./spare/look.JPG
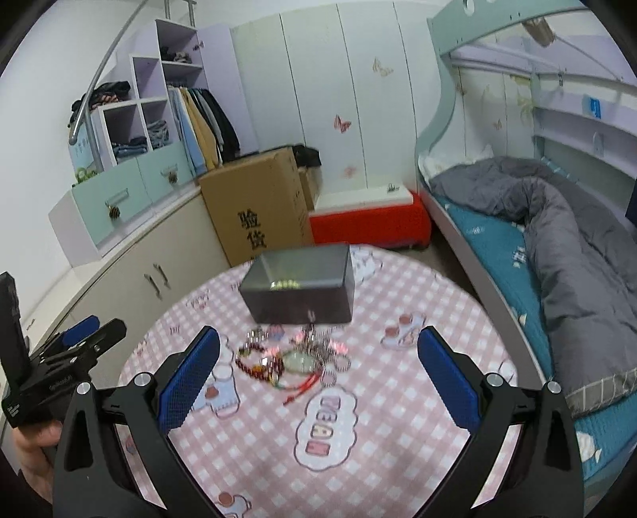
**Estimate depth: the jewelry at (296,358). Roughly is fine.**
Somewhere near 28 cm.

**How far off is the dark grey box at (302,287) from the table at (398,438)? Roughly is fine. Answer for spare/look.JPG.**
approx 20 cm

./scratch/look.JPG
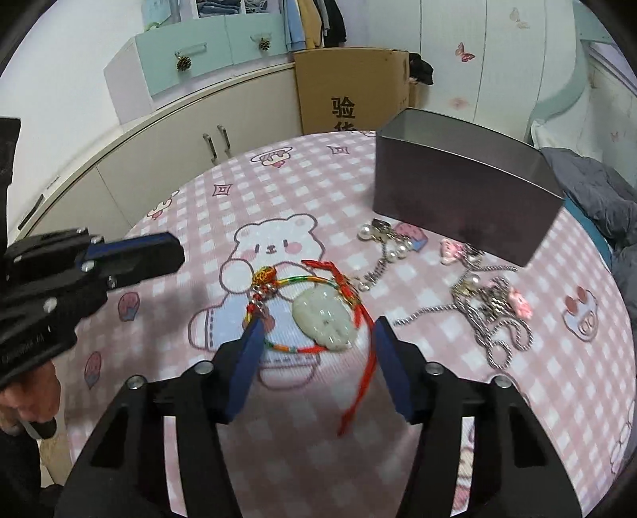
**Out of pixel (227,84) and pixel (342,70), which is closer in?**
Pixel (227,84) is nearer the lens.

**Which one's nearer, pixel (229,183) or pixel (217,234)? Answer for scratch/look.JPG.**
Pixel (217,234) is nearer the lens.

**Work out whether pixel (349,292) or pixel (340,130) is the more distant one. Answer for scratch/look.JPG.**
Pixel (340,130) is further away.

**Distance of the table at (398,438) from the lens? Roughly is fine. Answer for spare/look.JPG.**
It's roughly 18 cm from the lens.

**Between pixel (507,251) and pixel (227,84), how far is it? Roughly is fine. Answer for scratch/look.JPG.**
My estimate is 87 cm.

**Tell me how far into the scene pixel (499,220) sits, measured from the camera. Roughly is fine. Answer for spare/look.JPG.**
Roughly 93 cm.

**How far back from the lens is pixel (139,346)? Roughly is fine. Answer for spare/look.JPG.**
Pixel (139,346) sits about 34 cm away.

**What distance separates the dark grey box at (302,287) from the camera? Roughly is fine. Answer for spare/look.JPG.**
Maybe 29 cm.

